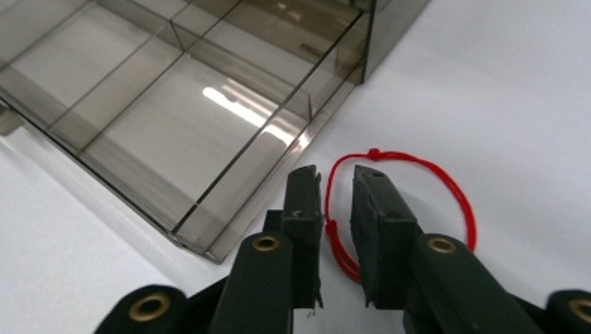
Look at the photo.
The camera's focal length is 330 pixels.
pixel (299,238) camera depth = 6.9 cm
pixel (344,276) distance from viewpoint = 10.7 cm
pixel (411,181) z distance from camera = 12.0 cm
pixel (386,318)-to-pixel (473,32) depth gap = 5.0 cm
